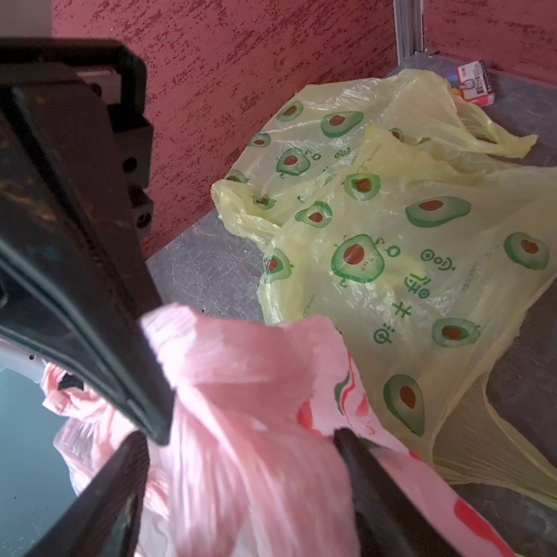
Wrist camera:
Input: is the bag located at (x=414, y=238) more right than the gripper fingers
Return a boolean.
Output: True
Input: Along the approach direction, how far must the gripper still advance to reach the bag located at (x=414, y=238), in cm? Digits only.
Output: 29.4
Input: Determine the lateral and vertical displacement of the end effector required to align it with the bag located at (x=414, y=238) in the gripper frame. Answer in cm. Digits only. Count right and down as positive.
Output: 21.4, 4.6
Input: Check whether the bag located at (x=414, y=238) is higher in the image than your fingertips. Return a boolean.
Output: True
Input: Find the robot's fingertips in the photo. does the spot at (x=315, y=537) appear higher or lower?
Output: Lower
